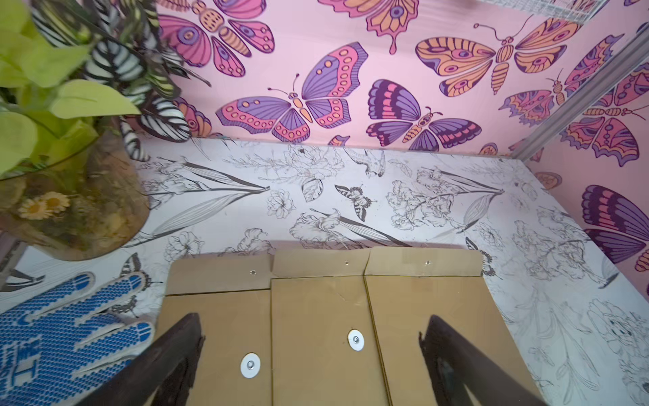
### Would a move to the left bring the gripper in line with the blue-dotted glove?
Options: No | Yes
Yes

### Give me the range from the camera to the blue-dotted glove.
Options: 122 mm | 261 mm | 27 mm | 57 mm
261 mm

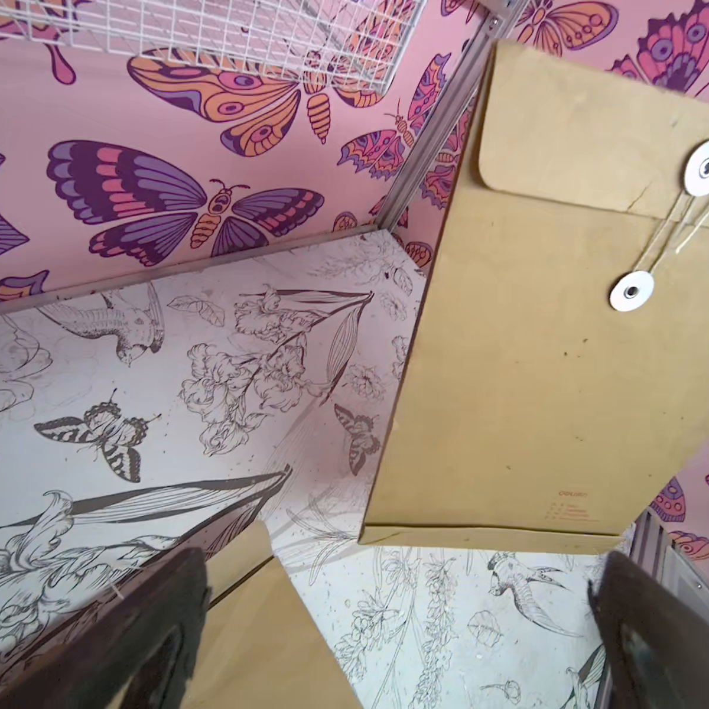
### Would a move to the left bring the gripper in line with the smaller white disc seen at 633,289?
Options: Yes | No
No

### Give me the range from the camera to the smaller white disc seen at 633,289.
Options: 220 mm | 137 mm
220 mm

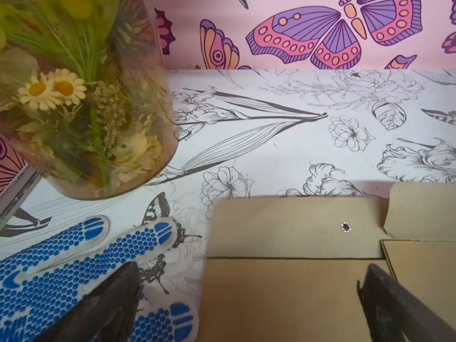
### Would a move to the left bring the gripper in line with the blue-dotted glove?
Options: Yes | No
Yes

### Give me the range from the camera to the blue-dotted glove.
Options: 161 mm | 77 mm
161 mm

